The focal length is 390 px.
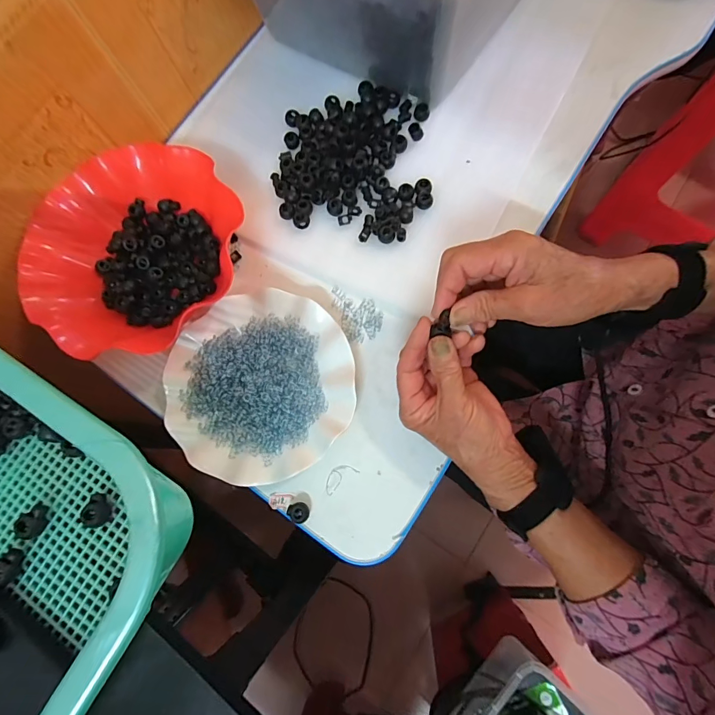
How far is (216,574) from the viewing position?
0.45 metres

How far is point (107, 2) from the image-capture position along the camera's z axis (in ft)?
1.23

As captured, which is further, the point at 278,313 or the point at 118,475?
the point at 278,313

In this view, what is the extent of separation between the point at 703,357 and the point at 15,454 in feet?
1.83

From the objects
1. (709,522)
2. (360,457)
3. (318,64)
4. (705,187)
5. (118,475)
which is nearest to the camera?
(118,475)

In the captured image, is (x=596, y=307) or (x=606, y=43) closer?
(x=596, y=307)

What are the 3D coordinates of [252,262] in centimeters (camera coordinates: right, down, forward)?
(-11.6, -10.5, 43.5)

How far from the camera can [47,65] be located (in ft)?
1.19

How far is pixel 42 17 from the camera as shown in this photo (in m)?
0.34

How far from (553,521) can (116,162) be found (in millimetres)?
551

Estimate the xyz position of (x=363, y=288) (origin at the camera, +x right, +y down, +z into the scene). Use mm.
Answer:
(6, -72, 408)

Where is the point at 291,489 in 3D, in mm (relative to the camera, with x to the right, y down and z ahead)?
(-62, 124, 369)

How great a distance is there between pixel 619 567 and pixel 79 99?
64.5cm

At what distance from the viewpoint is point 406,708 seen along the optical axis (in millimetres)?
857

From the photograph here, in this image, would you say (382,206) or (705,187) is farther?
(705,187)

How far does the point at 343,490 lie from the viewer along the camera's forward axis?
0.36 metres

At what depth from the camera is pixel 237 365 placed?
382 millimetres

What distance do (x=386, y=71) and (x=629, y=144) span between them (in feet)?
3.42

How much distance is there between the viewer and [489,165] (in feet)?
1.38

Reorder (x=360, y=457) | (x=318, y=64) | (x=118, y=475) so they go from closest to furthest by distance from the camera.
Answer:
(x=118, y=475) → (x=360, y=457) → (x=318, y=64)

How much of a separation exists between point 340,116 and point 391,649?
3.408ft

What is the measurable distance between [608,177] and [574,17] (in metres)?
0.74

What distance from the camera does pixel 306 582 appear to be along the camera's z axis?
47.8 centimetres
